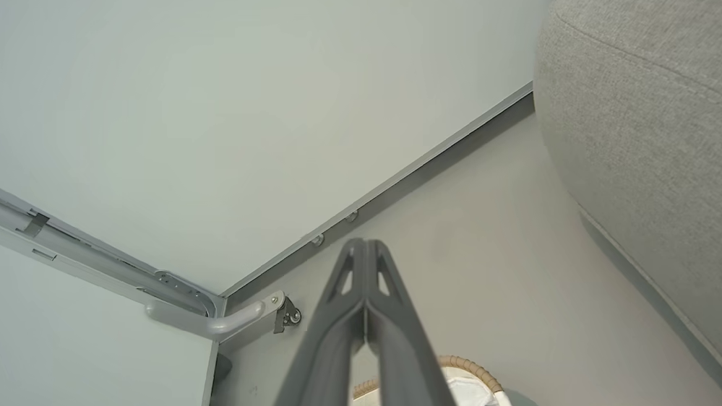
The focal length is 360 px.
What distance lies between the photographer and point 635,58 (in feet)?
0.726

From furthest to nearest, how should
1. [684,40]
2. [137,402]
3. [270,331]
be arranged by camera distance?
[270,331]
[137,402]
[684,40]

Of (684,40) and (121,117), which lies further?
(121,117)

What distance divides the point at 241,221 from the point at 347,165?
10.08 inches

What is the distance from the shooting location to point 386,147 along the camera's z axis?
0.671 metres

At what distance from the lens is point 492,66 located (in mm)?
599

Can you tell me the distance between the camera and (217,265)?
811mm

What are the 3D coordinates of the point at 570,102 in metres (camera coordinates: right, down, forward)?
(0.167, -0.079, 0.286)

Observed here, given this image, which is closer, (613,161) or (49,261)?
(613,161)

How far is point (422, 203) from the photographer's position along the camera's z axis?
734 millimetres

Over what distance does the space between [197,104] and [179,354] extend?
1.606 ft

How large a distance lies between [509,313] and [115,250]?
777 millimetres

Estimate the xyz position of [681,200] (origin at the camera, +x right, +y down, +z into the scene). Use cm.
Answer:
(18.8, -0.2, 20.6)

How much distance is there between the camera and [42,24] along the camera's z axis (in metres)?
0.464

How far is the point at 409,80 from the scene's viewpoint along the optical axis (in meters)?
0.597

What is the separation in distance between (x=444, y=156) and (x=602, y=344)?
46.8cm

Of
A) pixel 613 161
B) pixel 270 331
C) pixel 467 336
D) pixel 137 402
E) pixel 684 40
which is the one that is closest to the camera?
pixel 684 40

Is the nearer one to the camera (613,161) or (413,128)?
(613,161)

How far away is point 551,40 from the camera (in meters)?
0.304

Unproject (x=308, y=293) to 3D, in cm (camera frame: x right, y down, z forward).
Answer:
(-11.8, 20.8, 79.8)

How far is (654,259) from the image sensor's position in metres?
0.273

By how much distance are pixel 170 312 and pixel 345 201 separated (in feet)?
1.393

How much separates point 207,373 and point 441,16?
79.3cm
